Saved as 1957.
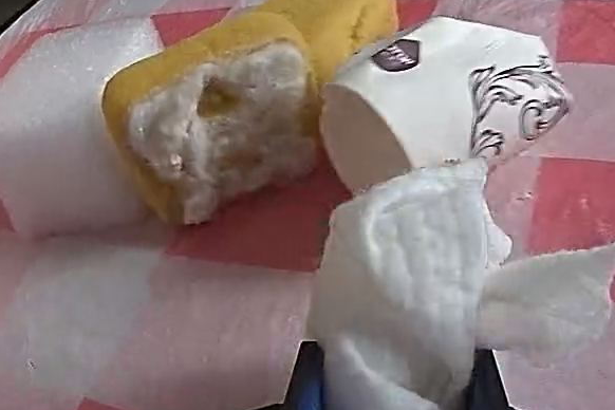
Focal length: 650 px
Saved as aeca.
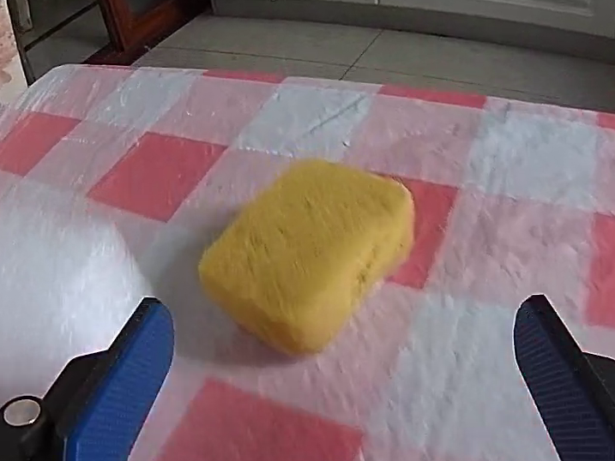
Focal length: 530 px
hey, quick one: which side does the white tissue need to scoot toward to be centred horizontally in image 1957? left
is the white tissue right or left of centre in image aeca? left
